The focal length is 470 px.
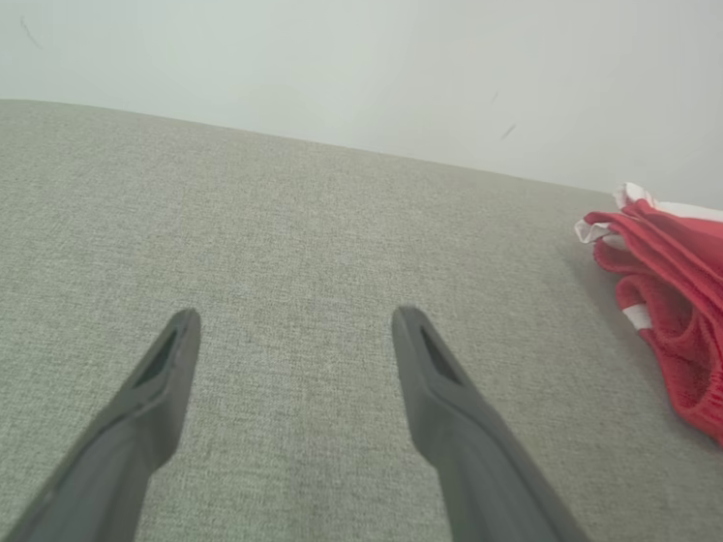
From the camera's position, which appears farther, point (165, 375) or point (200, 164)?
point (200, 164)

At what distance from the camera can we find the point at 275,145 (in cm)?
39.6

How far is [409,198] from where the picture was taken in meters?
0.354

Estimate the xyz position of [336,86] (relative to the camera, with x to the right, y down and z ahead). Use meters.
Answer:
(-0.032, -0.222, 0.587)

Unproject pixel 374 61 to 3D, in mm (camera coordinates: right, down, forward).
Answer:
(13, -244, 577)

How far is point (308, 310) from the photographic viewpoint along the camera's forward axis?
0.747 ft

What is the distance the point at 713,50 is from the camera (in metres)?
0.604

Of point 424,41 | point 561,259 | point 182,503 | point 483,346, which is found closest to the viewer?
point 182,503

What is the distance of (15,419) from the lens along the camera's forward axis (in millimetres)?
151

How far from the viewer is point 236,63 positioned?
56.1 centimetres

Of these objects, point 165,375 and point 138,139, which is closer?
point 165,375

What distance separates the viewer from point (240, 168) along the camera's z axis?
1.117 ft

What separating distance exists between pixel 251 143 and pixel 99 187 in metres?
0.143

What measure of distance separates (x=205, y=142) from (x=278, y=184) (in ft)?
0.296

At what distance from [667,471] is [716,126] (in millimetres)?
603

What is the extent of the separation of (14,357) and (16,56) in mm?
537

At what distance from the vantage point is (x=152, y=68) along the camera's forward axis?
553mm

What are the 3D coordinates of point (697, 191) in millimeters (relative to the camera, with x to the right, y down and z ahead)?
(444, -105, 695)

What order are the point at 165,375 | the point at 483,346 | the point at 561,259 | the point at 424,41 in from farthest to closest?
the point at 424,41 > the point at 561,259 > the point at 483,346 > the point at 165,375

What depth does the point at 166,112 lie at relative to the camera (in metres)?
0.579

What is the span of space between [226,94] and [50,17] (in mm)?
216

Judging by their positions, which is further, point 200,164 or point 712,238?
point 200,164

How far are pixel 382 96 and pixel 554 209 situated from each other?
29.0cm
